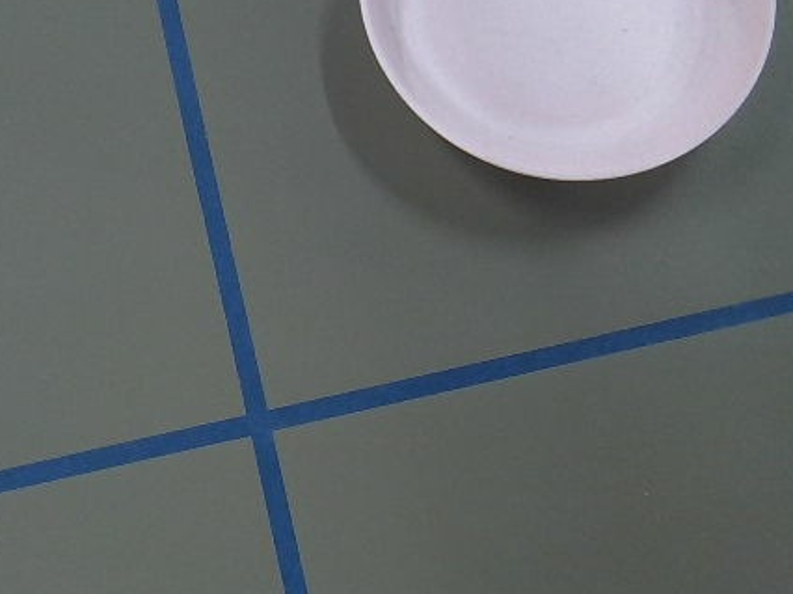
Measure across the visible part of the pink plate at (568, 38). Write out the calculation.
Real size ≈ 18.9 cm
Edges: (371, 40), (769, 40)
Apparent size = 769 - 371 = 398 px
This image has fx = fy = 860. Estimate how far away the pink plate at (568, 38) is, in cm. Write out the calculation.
Distance from the camera = focal length · real size / apparent size = 860 · 18.9 / 398 = 40.8 cm
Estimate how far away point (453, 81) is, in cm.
42.5
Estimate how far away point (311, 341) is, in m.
0.41
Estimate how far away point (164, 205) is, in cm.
42.0
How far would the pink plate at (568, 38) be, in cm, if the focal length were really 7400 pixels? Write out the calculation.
Distance from the camera = focal length · real size / apparent size = 7400 · 18.9 / 398 = 351.4 cm
